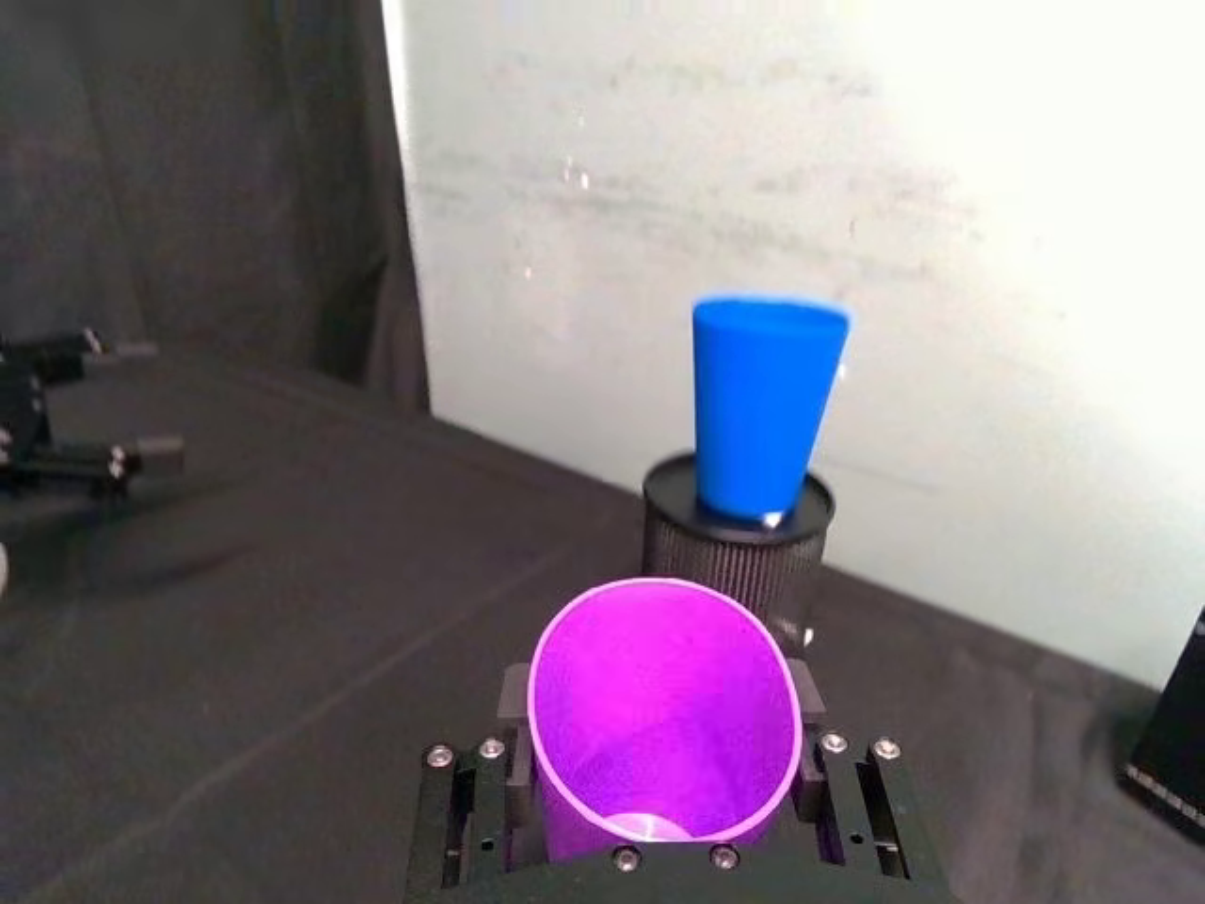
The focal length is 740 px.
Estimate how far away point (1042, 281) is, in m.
0.571
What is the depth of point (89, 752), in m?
0.298
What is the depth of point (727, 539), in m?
0.294
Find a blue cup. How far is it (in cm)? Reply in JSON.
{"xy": [767, 353], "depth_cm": 27.5}
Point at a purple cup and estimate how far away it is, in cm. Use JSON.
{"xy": [663, 705], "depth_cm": 17.1}
